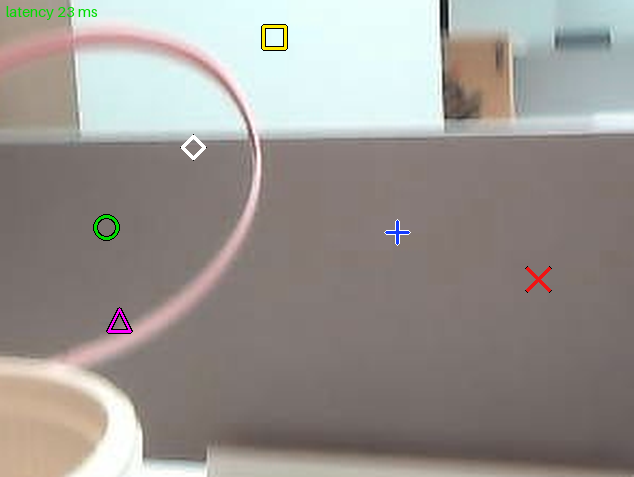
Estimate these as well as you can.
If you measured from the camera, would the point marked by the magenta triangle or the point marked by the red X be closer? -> The point marked by the red X.
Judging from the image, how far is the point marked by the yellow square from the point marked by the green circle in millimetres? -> Roughly 1565mm.
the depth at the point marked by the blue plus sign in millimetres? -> Roughly 845mm.
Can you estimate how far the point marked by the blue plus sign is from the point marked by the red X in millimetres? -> Roughly 125mm.
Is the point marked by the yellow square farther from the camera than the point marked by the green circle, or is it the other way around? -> The point marked by the yellow square.
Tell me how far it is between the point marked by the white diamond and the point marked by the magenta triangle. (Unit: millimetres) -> Roughly 185mm.
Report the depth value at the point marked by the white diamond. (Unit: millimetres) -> Roughly 882mm.
